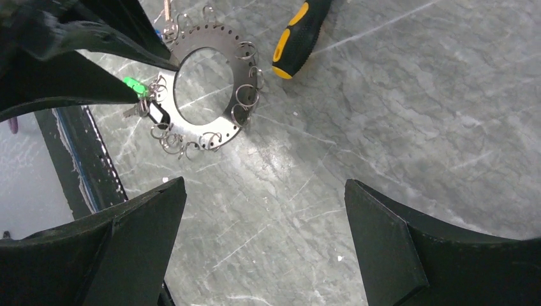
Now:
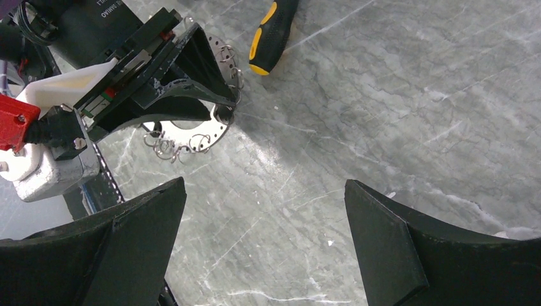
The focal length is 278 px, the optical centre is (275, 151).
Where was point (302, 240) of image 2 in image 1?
[310, 252]
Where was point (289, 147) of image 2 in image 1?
[305, 156]
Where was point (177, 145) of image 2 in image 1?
[185, 140]
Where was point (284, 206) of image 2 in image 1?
[294, 216]
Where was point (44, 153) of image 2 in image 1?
moved
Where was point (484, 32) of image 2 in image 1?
[528, 61]
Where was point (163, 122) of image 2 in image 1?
[171, 115]
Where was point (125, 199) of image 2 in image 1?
[125, 190]
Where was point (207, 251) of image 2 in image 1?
[208, 252]
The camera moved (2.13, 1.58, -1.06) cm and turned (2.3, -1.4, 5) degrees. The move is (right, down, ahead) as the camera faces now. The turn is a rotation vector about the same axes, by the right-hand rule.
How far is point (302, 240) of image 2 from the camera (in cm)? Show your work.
Match in image 1: (310, 252)
Lens distortion: small
With the camera's turn undone = (310, 252) rotated by (-2.3, 1.4, -5) degrees = (327, 261)
Disparity in x = 327 - 302 = 25 px
Pixels from centre = 327 - 275 = 52 px
Depth = (focal length * move right - pixels from centre * move ahead) / disparity = (278 * 2.13 - 52 * (-1.06)) / 25 = (592.14 - (-55.12)) / 25 = 647.26 / 25 = 25.9 cm
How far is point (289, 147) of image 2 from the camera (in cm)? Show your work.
Match in image 1: (305, 156)
Lens distortion: small
With the camera's turn undone = (305, 156) rotated by (-2.3, 1.4, -5) degrees = (313, 164)
Disparity in x = 313 - 289 = 24 px
Pixels from centre = 313 - 275 = 38 px
Depth = (focal length * move right - pixels from centre * move ahead) / disparity = (278 * 2.13 - 38 * (-1.06)) / 24 = (592.14 - (-40.28)) / 24 = 632.42 / 24 = 26.4 cm
